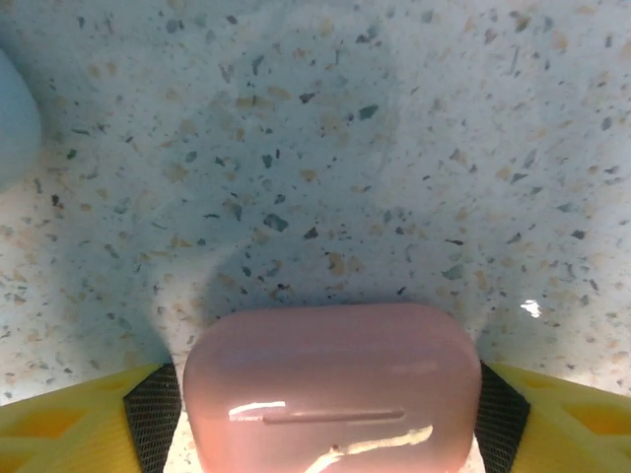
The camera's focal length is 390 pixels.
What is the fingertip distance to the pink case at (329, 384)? It measures 1.0 inches.
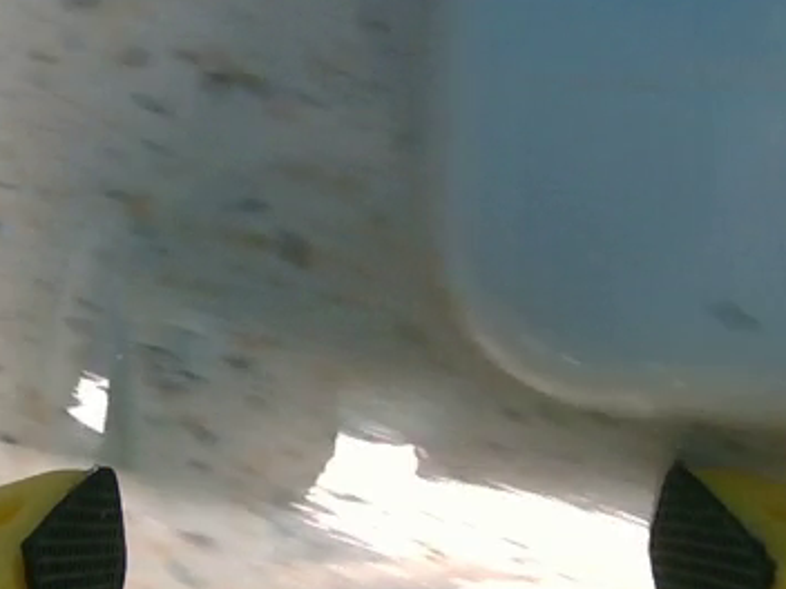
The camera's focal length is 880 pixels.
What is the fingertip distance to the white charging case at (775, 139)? It measures 2.2 inches.
